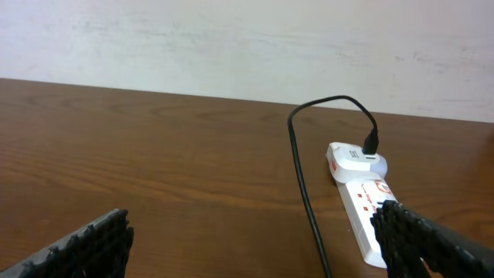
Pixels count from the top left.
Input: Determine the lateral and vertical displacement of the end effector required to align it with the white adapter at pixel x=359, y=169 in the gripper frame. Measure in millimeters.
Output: 147 mm right, 101 mm down
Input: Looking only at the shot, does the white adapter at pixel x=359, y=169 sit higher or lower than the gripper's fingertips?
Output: higher
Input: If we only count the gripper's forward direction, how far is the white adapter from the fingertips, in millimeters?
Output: approximately 207 mm
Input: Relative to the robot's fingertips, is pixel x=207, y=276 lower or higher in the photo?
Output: lower
